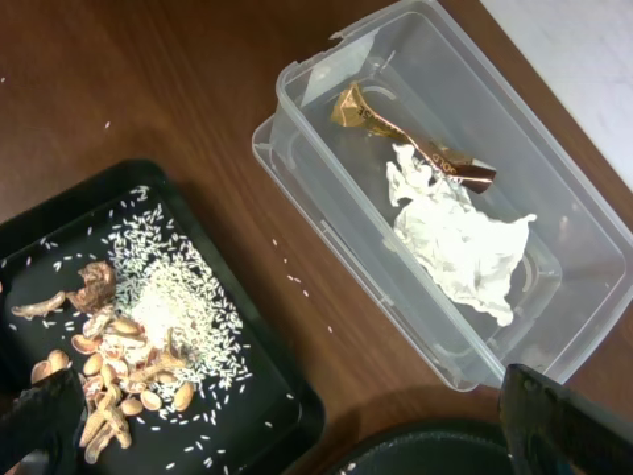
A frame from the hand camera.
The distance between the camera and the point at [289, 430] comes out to 35.7 centimetres.
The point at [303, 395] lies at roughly 35.5 centimetres from the camera.
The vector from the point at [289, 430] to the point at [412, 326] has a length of 14.7 centimetres.
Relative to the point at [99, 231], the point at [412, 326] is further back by 5.5 centimetres.
